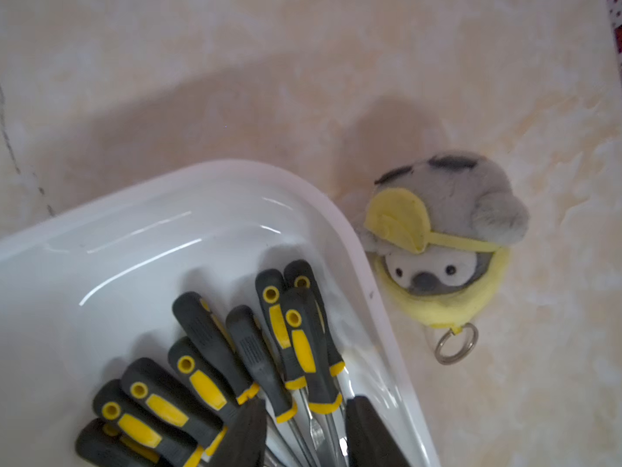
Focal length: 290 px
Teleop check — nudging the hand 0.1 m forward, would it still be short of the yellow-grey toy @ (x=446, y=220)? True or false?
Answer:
False
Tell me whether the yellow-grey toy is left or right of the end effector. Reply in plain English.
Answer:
Right, that's it.
